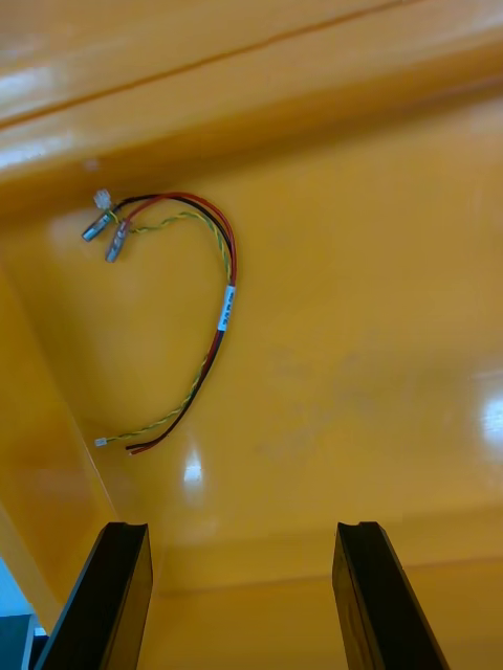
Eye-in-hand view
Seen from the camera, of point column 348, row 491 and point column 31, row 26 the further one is point column 348, row 491.
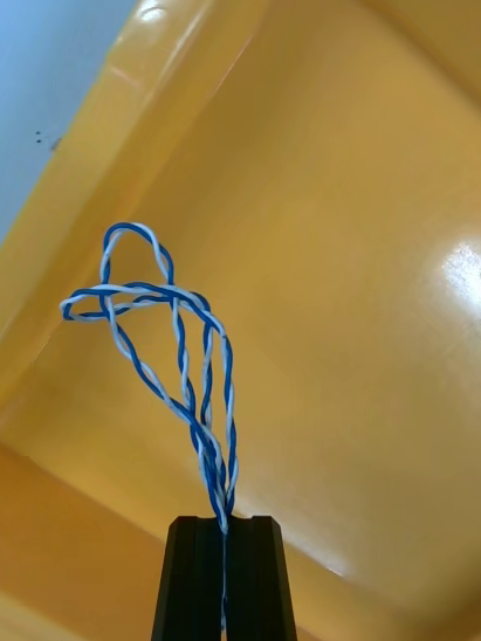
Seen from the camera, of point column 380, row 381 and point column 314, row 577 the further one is point column 314, row 577.
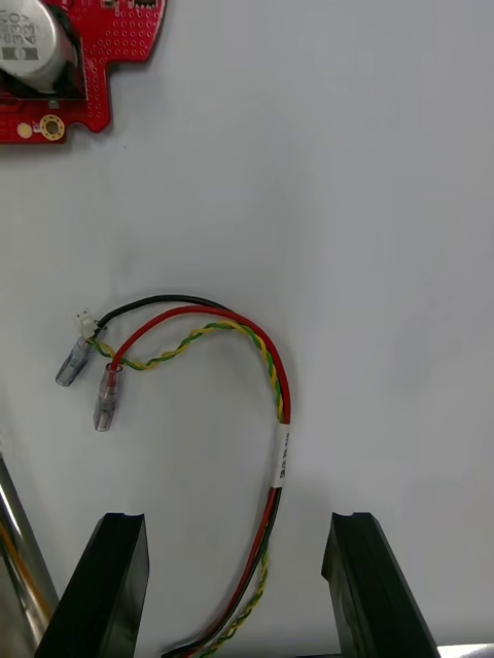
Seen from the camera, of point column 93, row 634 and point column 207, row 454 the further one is point column 207, row 454.
